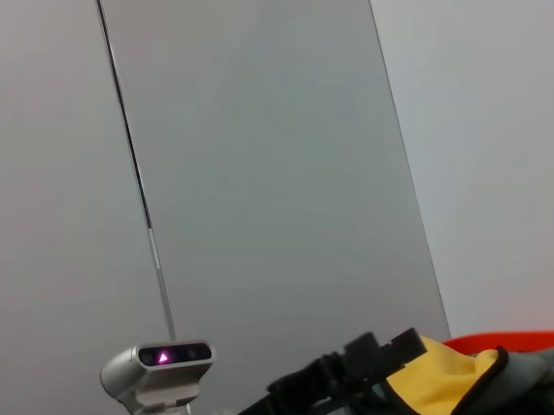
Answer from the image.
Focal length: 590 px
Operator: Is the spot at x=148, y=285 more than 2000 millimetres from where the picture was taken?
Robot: No.
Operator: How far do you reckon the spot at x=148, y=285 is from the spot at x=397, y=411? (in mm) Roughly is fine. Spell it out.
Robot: Three hundred eighty-eight millimetres.
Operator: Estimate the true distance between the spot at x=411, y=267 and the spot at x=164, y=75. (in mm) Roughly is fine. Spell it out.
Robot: Four hundred fifty-eight millimetres.
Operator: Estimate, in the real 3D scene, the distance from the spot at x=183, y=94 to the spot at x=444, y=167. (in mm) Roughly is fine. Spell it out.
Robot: Three hundred ninety-three millimetres.
